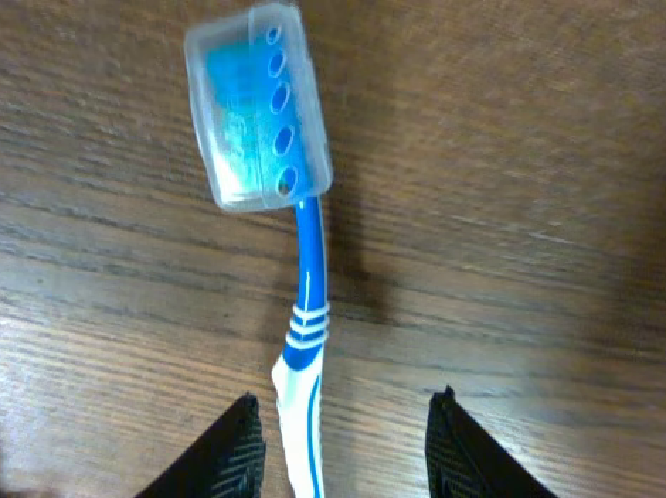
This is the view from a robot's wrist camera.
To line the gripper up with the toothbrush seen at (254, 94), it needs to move 1.6 cm to the left.
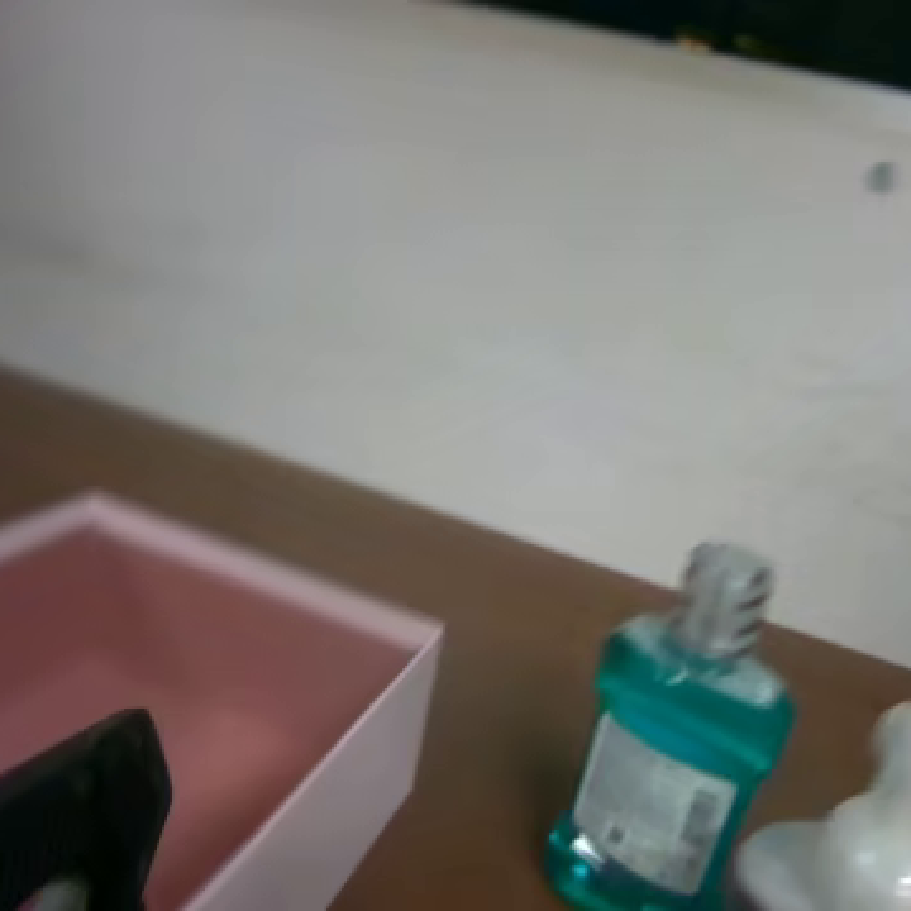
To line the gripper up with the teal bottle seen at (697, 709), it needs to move 4.8 cm to the right.
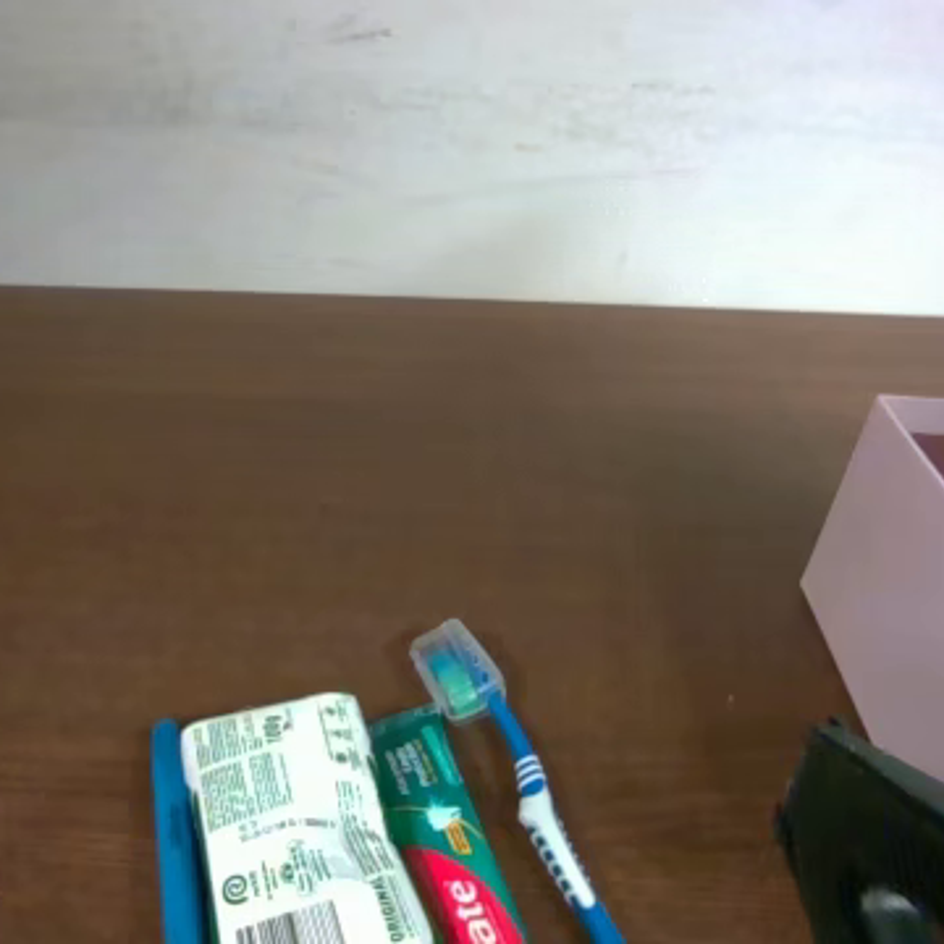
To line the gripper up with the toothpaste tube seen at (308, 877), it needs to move 1.9 cm to the left.
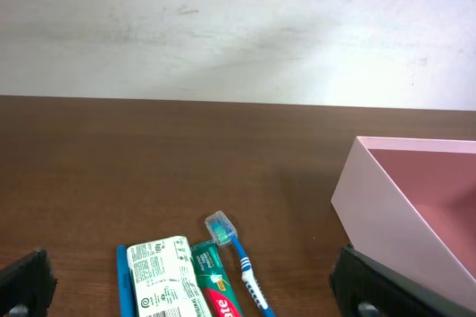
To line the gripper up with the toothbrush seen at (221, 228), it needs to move 2.8 cm to the right.
